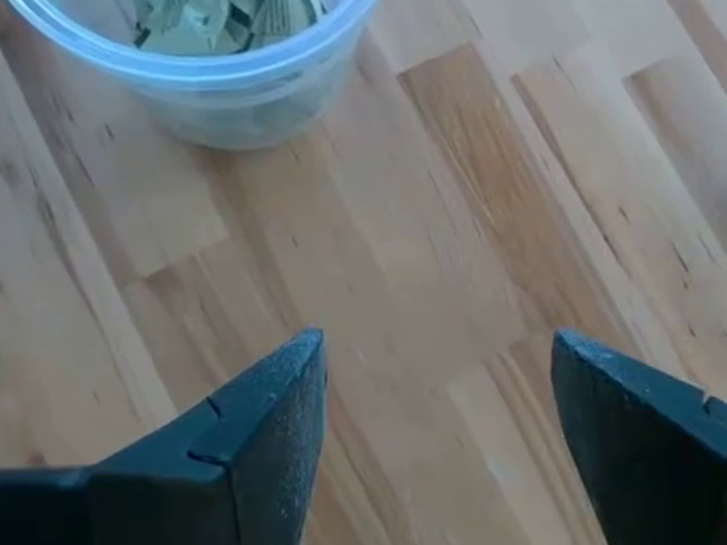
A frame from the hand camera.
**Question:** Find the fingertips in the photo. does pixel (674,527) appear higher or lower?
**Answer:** Lower

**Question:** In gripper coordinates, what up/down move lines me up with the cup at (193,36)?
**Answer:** Up by 0.060 metres

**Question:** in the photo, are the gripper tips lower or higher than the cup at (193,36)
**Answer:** Lower

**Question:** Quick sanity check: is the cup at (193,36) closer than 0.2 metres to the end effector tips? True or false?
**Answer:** True

